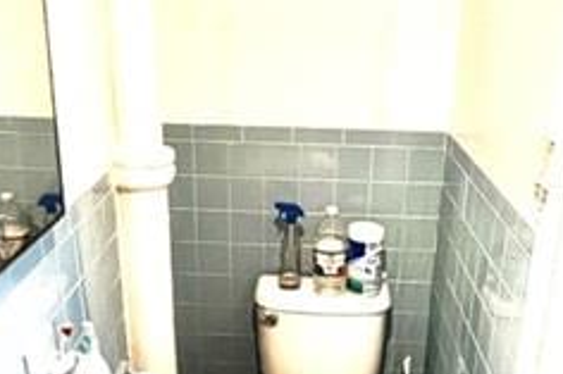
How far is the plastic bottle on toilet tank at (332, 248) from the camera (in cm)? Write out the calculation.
Edges: (329, 205), (329, 291)
True size ~ 24.5 cm
Size in the image = 291 - 205 = 86 px
Focal length ~ 730 px
Depth = focal length * true size / size in the image = 730 * 24.5 / 86 = 208.0 cm
